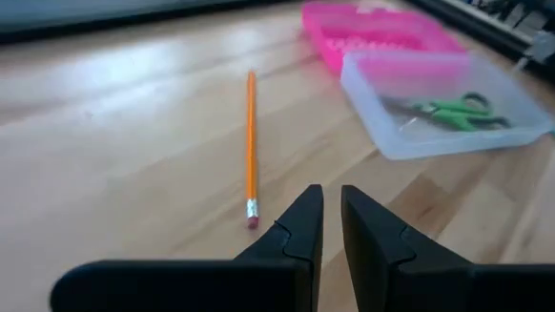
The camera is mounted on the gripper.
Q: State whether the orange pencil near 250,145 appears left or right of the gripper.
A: left
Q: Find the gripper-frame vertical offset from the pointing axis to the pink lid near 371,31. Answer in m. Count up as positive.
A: 0.062
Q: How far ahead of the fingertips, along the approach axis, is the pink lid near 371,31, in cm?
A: 40.9
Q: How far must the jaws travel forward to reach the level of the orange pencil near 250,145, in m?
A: 0.142
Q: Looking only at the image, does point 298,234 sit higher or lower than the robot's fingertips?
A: lower
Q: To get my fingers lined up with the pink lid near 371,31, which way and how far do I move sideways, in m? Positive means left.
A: -0.087
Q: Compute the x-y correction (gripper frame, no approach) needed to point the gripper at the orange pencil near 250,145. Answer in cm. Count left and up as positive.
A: 5.7, -3.0
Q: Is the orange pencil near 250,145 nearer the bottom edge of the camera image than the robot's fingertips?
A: no
